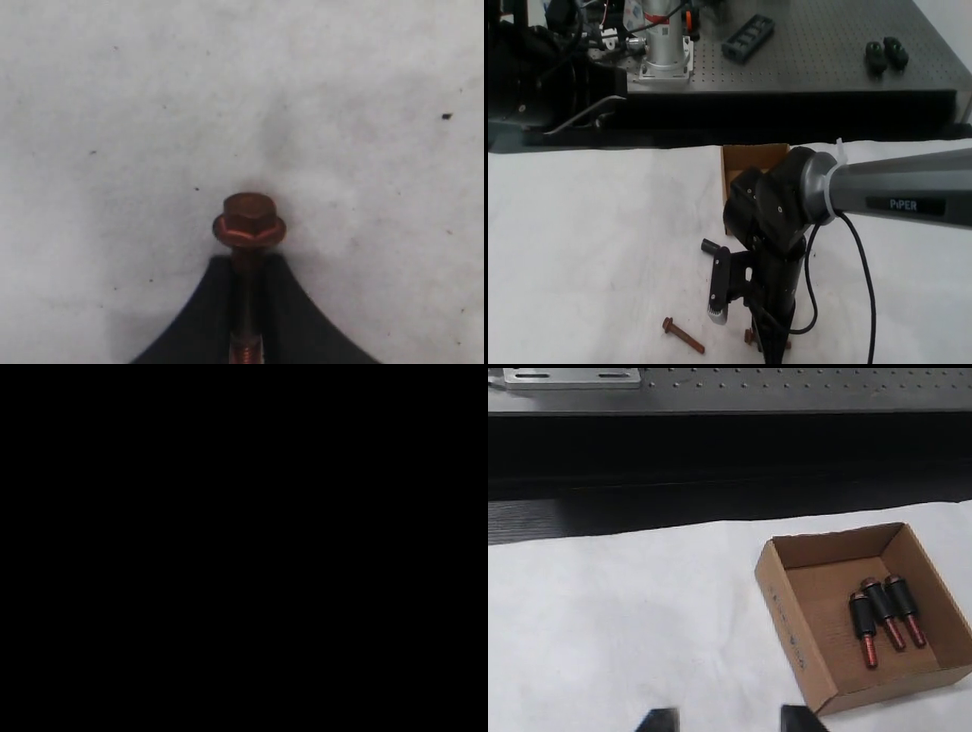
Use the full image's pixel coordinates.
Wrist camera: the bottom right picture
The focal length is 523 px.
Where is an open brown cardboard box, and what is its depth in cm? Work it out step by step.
Pixel: (786, 618)
Endpoints: (838, 532), (901, 696)
Apparent size = √((901 − 838)² + (696 − 532)²) = 176 px
True size ≈ 15.8 cm
Distance = focal length × true size ÷ apparent size = 523 × 15.8 ÷ 176 = 47.0 cm
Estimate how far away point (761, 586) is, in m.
0.487
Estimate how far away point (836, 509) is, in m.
0.582
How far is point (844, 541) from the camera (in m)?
0.504
